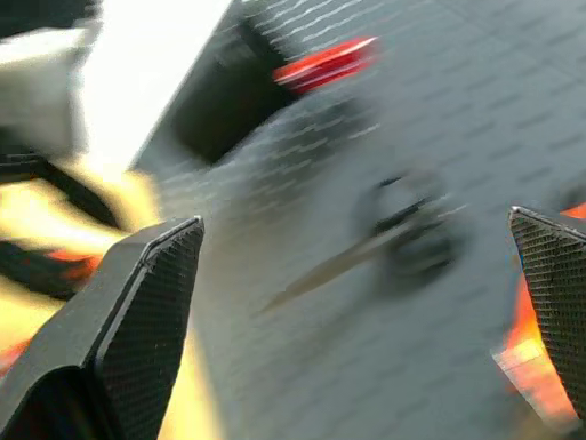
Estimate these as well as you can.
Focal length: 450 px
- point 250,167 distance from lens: 455 mm
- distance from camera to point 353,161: 351 mm
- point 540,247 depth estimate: 90 mm
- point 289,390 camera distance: 347 mm
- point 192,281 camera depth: 97 mm
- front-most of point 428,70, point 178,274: point 178,274
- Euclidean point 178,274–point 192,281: 9 mm
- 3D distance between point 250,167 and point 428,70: 203 mm
